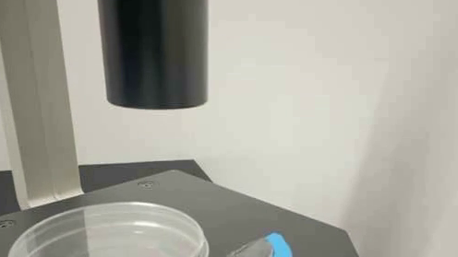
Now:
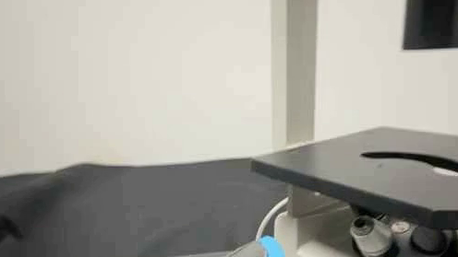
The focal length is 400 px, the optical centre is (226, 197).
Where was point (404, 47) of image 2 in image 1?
[110, 86]
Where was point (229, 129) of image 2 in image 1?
hidden
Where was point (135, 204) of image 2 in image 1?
out of view
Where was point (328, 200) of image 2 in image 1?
out of view
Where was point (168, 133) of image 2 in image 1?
out of view
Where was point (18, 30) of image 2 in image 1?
out of view
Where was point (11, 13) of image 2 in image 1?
out of view
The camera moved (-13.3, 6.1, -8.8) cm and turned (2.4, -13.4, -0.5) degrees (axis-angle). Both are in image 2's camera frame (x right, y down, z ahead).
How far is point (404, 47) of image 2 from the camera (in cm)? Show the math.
Same point in image 1: (110, 86)
Lens distortion: small
Corrected for the turn = (110, 86) rotated by (-2.4, 13.4, 0.5) degrees = (208, 107)
Disparity in x = 208 - 404 = -196 px
Pixels from centre = 208 - 226 = -18 px
Depth = (focal length * move right - pixels from centre * move ahead) / disparity = (400 * (-13.3) - (-18) * (-8.8)) / (-196) = (-5320 - 158.4) / (-196) = -5478.4 / (-196) = 28.0 cm
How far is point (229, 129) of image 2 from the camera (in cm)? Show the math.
Same point in image 1: hidden, so can't triangulate
Depth: about 95.8 cm
